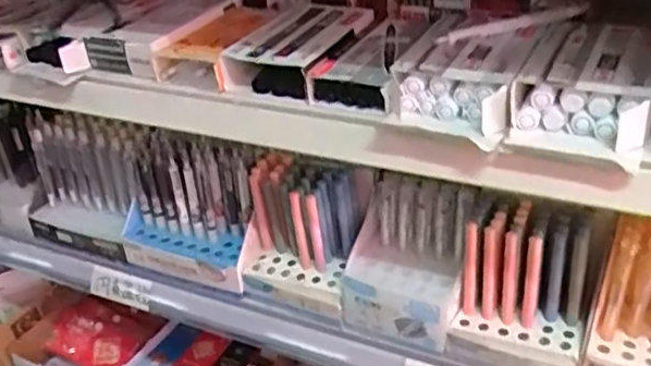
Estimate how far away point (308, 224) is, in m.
0.66
